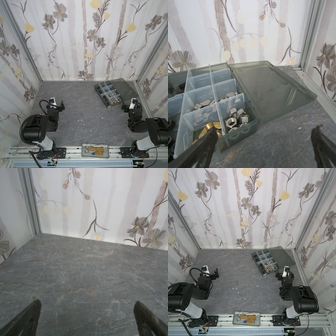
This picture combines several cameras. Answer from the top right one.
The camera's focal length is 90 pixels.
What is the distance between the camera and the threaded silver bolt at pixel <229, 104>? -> around 23.4 centimeters
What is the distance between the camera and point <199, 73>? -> around 38.8 centimeters
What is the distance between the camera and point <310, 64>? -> around 44.2 centimeters
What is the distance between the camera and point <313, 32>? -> around 38.6 centimeters
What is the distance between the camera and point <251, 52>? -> around 47.7 centimeters
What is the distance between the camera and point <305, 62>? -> around 46.5 centimeters
